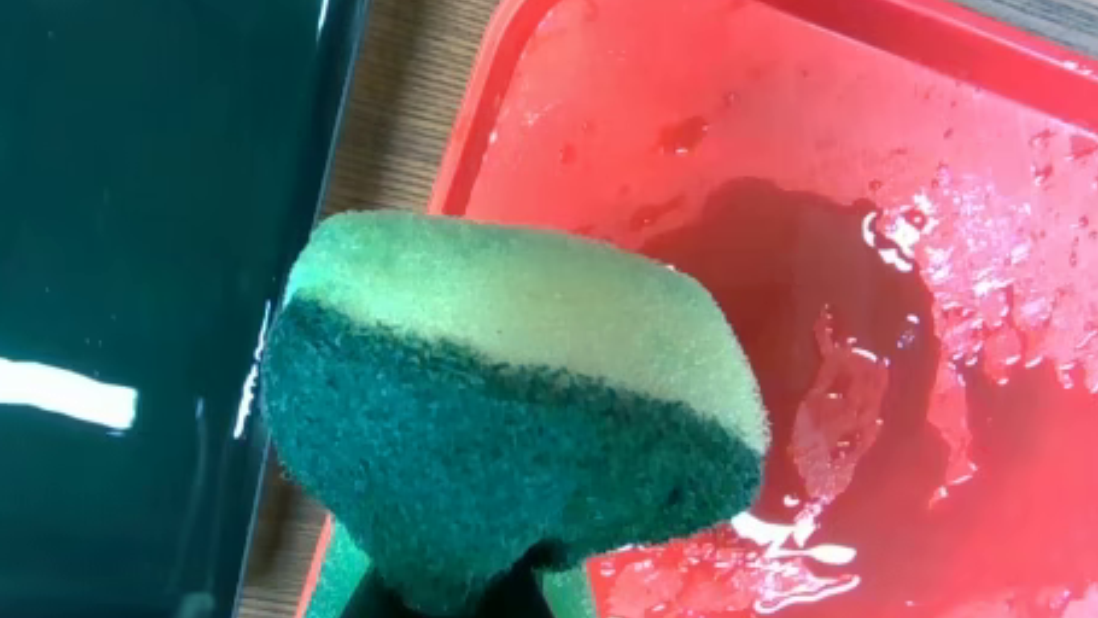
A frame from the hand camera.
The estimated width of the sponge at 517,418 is 49mm.
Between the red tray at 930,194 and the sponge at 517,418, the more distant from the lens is the red tray.
